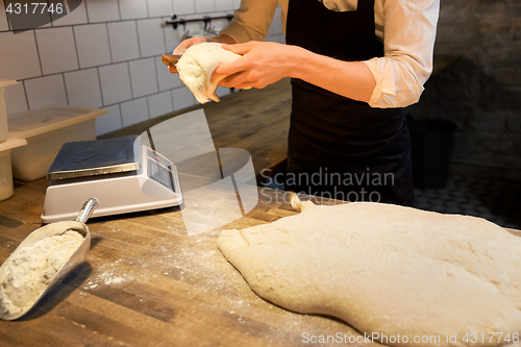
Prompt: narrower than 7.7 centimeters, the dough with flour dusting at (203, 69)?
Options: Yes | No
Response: No

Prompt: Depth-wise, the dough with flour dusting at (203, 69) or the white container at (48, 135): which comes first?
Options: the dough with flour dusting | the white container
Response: the dough with flour dusting

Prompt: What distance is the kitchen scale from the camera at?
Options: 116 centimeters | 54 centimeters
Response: 116 centimeters

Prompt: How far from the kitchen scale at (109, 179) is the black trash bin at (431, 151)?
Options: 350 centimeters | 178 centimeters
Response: 178 centimeters

